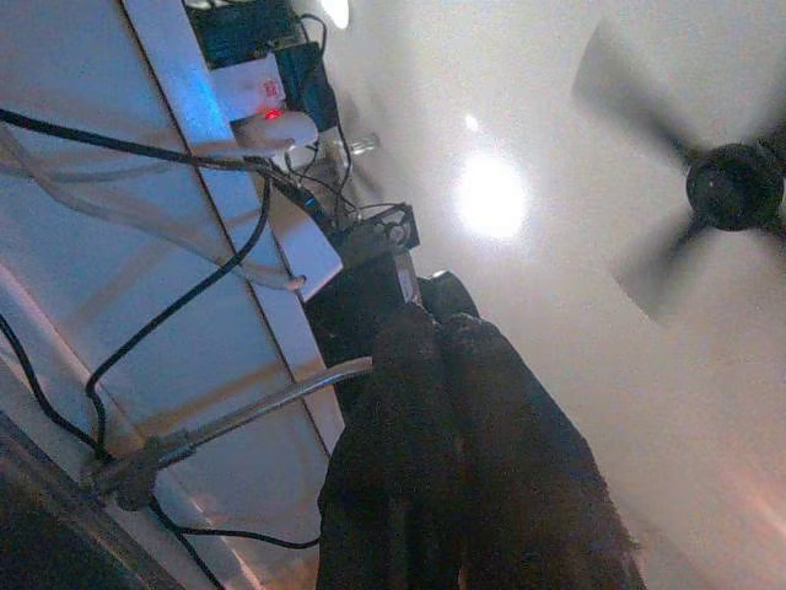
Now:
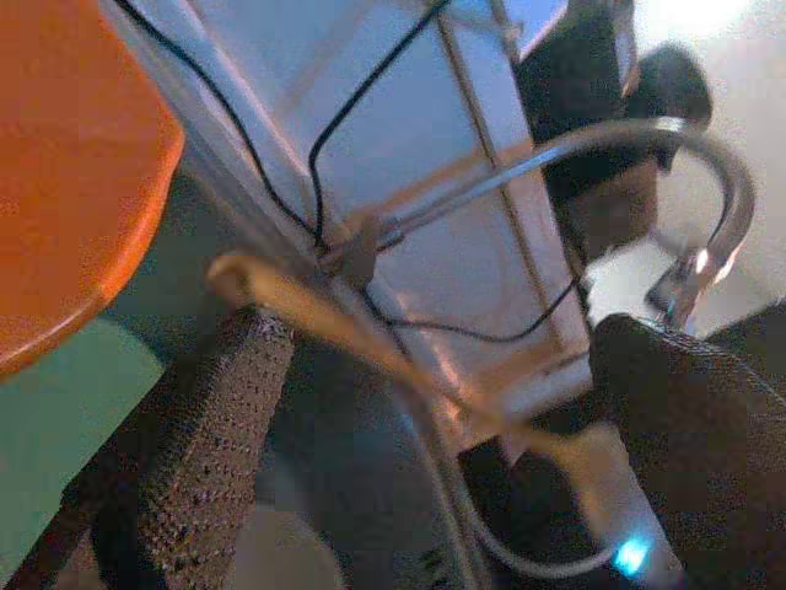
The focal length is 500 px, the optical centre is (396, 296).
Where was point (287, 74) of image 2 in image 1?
[83, 294]
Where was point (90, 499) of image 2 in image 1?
on the gripper
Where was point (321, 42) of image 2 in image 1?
[121, 271]
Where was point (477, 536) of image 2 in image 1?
out of view
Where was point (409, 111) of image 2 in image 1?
[208, 331]
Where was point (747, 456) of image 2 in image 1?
on the gripper
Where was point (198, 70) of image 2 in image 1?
out of view
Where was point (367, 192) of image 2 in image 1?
[162, 400]
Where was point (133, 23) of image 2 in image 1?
out of view
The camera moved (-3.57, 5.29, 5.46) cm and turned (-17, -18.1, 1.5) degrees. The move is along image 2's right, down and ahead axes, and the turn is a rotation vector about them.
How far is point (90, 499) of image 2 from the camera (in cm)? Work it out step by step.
Same point in image 1: it moves with the camera, so can't triangulate
Depth ≈ 5.7 cm
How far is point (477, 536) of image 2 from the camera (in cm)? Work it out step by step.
Same point in image 1: out of view, so can't triangulate
Depth ≈ 50.1 cm
